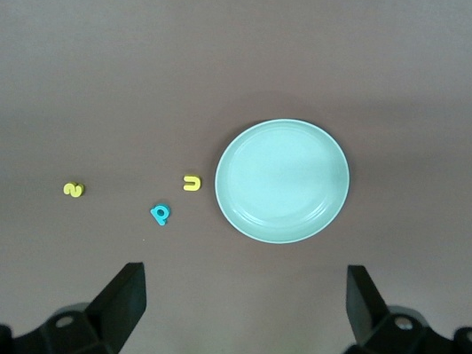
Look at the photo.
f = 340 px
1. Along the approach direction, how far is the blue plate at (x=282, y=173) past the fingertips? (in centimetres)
approx. 36.0 cm
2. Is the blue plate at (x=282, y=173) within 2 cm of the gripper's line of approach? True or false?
false
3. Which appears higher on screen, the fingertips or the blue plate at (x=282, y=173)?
the blue plate at (x=282, y=173)
